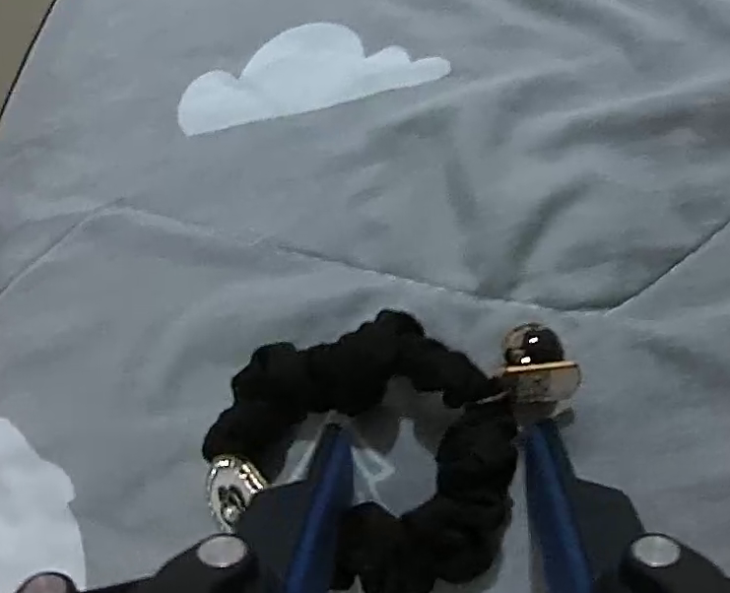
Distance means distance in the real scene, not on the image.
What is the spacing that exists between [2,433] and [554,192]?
165mm

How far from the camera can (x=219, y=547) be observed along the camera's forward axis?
0.259ft

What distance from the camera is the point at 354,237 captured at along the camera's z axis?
0.149m

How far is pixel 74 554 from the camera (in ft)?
0.440

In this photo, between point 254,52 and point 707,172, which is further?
point 254,52

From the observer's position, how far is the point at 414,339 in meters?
0.130

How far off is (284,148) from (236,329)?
52 mm

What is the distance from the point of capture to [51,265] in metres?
0.166

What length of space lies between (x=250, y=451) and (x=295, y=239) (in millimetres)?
54

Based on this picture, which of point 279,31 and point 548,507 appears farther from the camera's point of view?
point 279,31

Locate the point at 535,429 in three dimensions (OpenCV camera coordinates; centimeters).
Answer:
(3.3, 2.6, 11.4)

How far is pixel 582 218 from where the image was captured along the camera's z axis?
138mm

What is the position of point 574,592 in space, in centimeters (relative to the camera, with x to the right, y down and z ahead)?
(2.7, 4.0, 7.1)

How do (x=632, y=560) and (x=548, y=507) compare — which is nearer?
(x=632, y=560)

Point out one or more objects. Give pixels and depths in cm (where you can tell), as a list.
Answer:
- black ruched fabric bracelet [356,357]
- silver charm [235,485]: 12.5 cm
- gold bead charm [537,372]: 11.7 cm

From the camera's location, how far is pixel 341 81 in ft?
0.550

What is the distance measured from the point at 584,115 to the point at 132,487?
14.9cm

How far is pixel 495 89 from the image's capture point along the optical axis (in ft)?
0.510
